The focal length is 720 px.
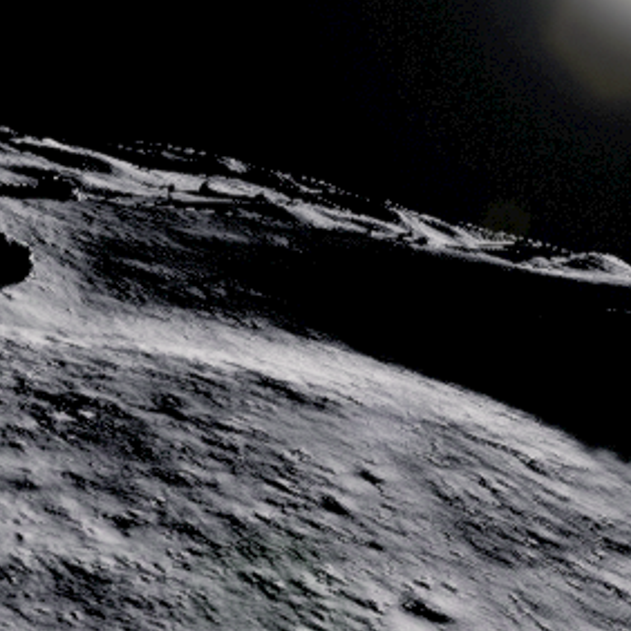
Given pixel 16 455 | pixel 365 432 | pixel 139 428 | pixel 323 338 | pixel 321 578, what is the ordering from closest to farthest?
pixel 321 578, pixel 16 455, pixel 139 428, pixel 365 432, pixel 323 338

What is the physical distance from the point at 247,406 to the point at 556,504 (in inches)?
523

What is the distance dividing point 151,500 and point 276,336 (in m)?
26.4

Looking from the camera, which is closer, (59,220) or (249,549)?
(249,549)

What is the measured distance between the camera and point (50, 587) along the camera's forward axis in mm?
17409

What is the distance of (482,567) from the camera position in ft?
68.8

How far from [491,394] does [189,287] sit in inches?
944

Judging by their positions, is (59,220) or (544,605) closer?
(544,605)

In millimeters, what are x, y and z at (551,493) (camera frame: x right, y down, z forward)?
(9584, 7260, 27693)

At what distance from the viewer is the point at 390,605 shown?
18424 mm

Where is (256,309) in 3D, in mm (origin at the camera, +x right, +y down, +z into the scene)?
(-3819, -313, 53458)

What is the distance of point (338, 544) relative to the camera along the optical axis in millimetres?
21051

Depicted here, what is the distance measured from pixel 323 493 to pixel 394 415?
10.2 meters

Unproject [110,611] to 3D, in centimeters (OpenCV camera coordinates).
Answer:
(-424, 646, 1676)

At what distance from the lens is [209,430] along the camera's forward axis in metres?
27.7

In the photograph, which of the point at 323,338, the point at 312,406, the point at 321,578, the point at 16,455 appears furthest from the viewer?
the point at 323,338

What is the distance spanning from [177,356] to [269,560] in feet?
63.4

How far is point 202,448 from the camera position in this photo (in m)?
26.1

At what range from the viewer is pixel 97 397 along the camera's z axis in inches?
1161

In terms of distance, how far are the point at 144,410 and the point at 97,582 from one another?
1133cm

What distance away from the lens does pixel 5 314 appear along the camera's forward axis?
40087 millimetres

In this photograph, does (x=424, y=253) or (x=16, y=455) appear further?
(x=424, y=253)

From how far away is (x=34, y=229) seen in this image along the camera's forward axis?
57183 millimetres
